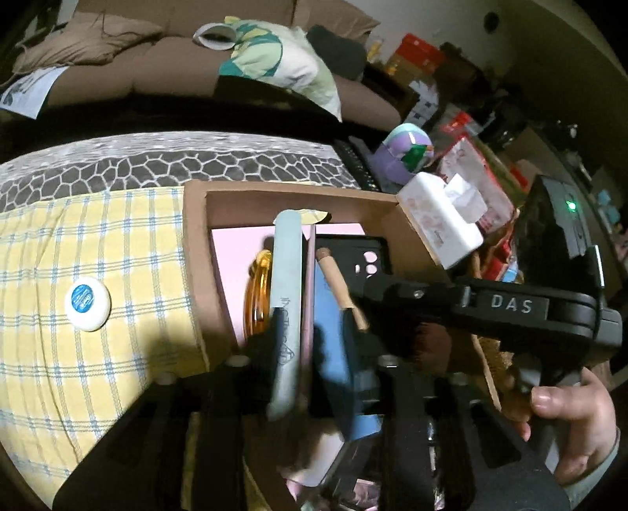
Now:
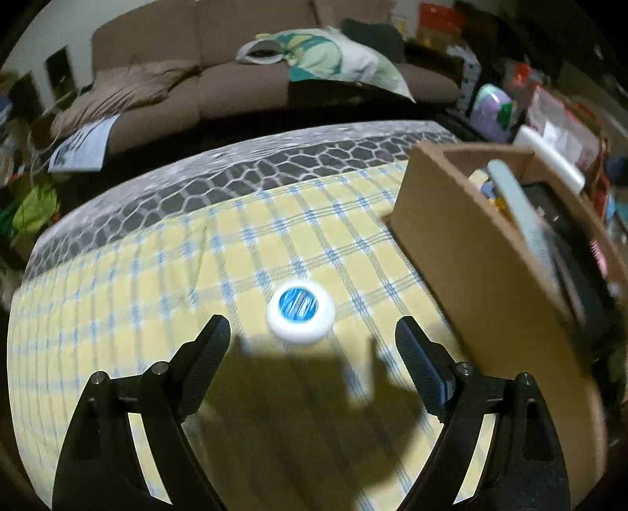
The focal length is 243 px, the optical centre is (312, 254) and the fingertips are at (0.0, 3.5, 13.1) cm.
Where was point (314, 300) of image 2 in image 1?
[92, 298]
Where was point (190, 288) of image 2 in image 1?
[35, 266]
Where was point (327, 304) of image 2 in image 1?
[101, 304]
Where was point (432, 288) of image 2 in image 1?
[197, 316]
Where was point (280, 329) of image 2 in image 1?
[68, 313]
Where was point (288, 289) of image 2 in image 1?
[80, 284]
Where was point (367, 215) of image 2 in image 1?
[174, 233]
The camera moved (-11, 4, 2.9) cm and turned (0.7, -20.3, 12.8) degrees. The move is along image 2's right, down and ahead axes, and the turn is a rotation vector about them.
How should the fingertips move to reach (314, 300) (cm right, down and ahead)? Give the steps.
Same point in image 1: (92, 298)
Lens distortion: too large to triangulate
Depth ≈ 15.6 cm
Right of the camera = (x − centre x) × depth / focal length = (314 − 312) × 15.6 / 243 = 0.1 cm
Down from the camera = (y − centre y) × depth / focal length = (300 − 254) × 15.6 / 243 = 3.0 cm
From the fingertips = (right, down, depth) − fingertips = (0.1, 3.0, 15.6) − (0.0, 3.5, 13.1) = (0.1, -0.5, 2.5) cm
Between the fingers? no
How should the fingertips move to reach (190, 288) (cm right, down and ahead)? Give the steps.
Same point in image 1: (35, 266)
Lens distortion: too large to triangulate
Depth ≈ 16.9 cm
Right of the camera ≈ -9.3 cm
Down from the camera ≈ 2.6 cm
From the fingertips = (right, down, depth) − fingertips = (-9.3, 2.6, 16.9) − (0.0, 3.5, 13.1) = (-9.3, -0.9, 3.8) cm
Between the fingers? no
